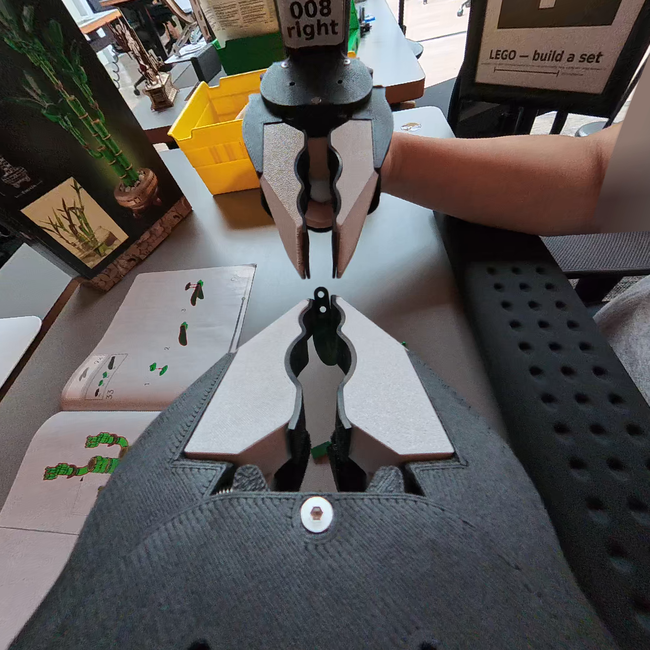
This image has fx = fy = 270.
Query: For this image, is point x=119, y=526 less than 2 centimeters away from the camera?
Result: no
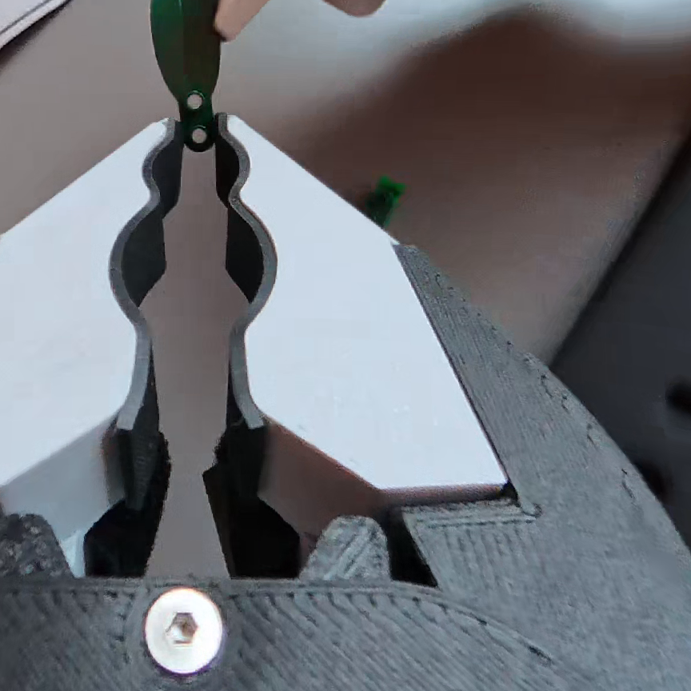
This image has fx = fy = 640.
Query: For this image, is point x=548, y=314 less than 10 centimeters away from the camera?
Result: no
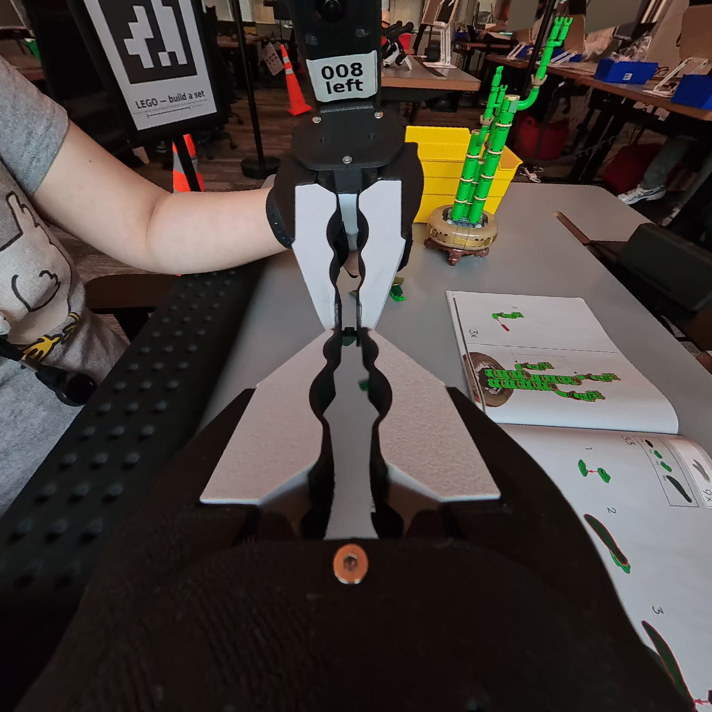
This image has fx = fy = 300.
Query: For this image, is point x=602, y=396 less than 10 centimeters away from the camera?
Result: no
